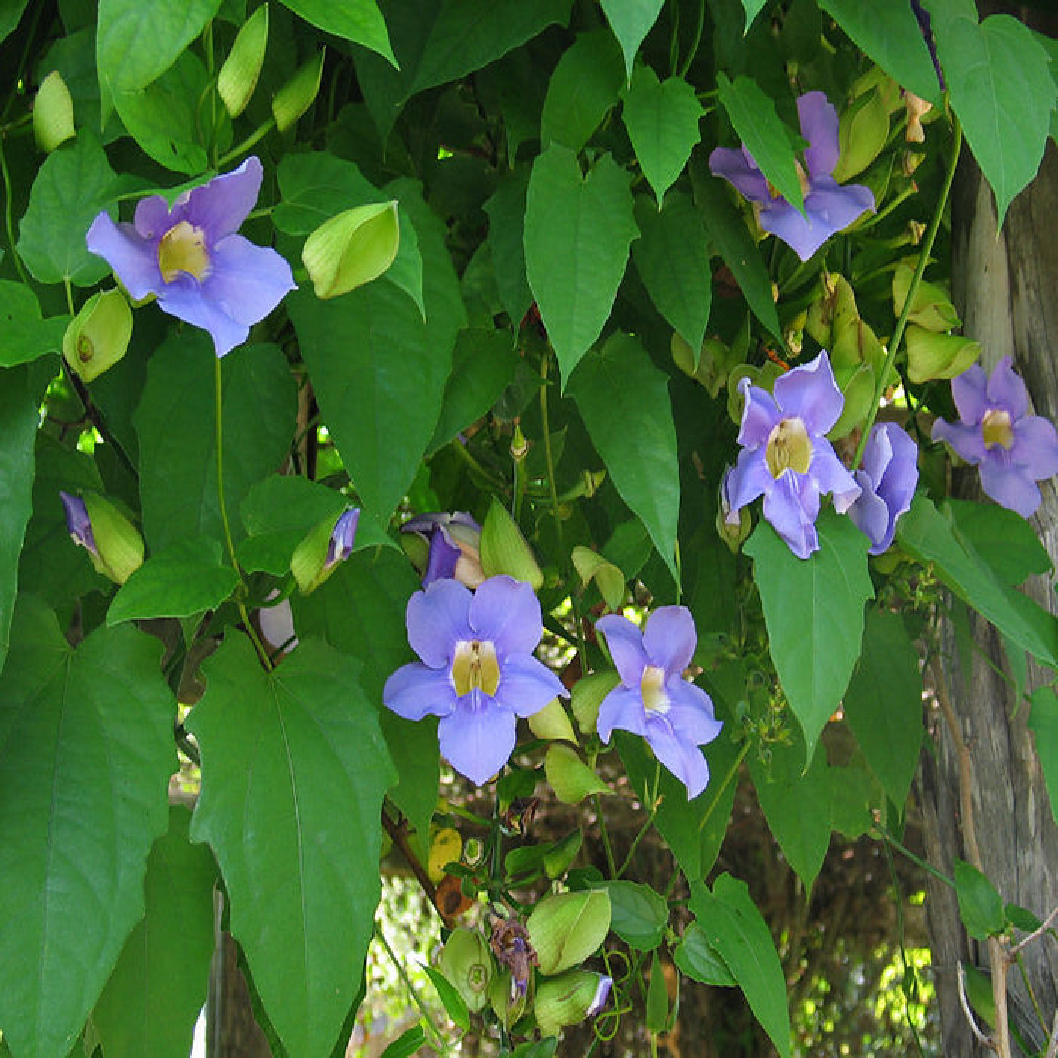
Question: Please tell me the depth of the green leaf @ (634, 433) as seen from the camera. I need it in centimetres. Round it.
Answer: 81 centimetres

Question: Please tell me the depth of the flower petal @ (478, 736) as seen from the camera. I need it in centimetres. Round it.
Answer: 80 centimetres

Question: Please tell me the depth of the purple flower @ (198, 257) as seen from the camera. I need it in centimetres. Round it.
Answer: 71 centimetres

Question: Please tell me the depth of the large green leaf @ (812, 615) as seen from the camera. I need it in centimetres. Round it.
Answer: 79 centimetres

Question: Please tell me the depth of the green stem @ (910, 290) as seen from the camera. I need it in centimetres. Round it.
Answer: 91 centimetres

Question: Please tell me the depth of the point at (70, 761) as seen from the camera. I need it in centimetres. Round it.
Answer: 73 centimetres

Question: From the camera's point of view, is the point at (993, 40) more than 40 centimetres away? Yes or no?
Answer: yes

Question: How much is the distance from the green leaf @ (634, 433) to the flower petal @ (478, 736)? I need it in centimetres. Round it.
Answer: 14 centimetres

